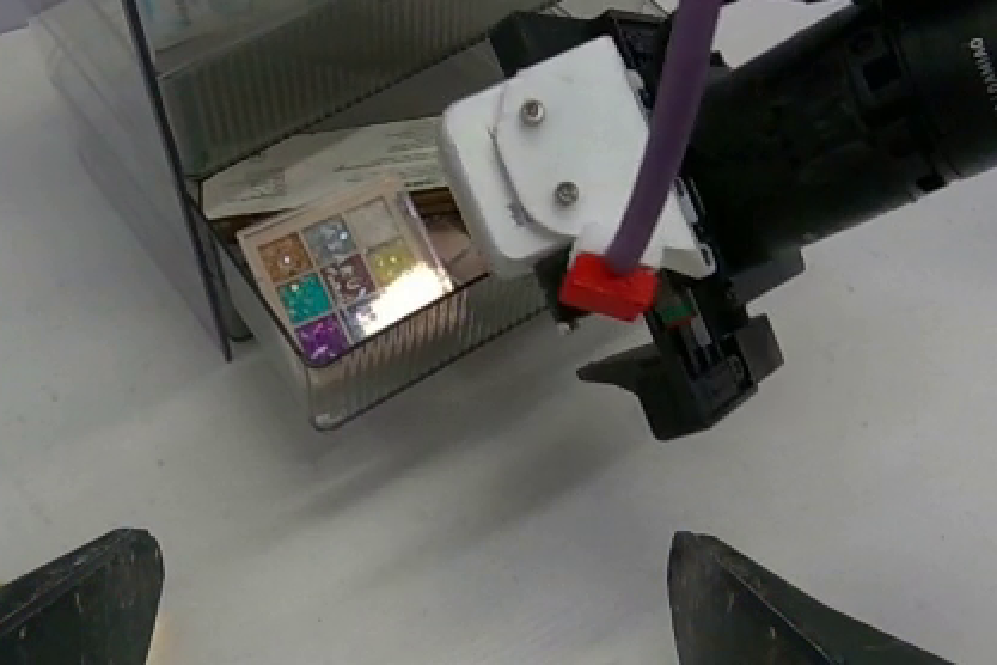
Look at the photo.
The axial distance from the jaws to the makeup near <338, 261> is 21.6 centimetres.
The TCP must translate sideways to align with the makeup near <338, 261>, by 3.9 centimetres to the left.
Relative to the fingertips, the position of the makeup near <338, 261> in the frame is higher.
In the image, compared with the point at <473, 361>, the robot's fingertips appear lower.
